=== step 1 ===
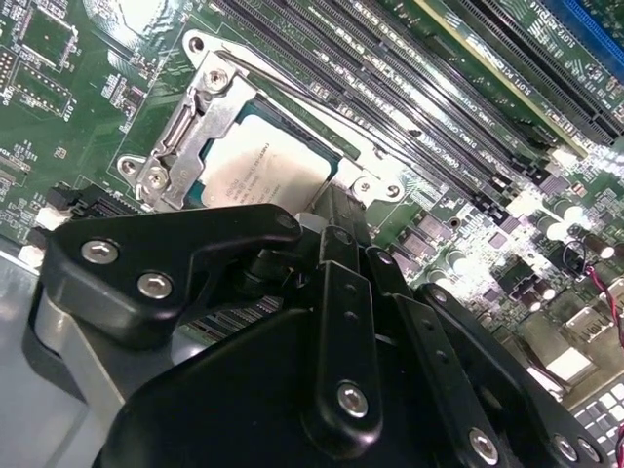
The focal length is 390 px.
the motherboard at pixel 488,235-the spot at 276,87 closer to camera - the spot at 276,87
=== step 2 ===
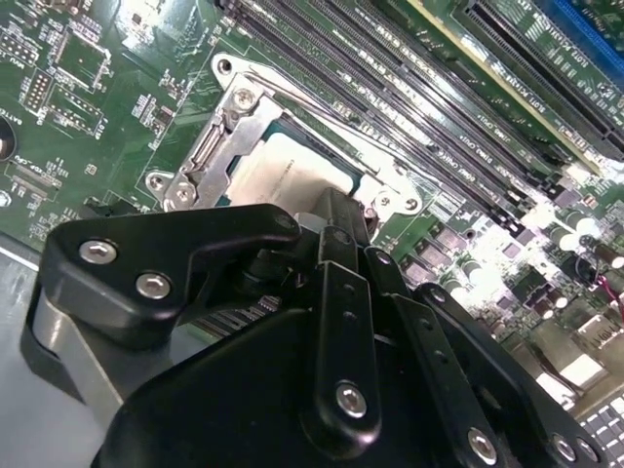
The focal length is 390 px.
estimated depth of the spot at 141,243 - 8.1 centimetres
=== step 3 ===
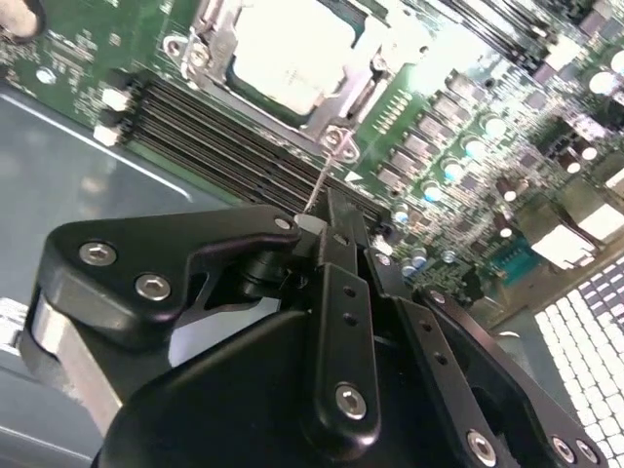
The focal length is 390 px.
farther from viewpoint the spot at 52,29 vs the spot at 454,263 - the spot at 454,263
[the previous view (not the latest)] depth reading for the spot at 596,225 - 17.4 centimetres
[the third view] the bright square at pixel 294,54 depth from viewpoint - 16.2 centimetres
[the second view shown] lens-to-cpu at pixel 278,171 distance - 15.5 centimetres
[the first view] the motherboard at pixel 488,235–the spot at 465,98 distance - 6.2 centimetres
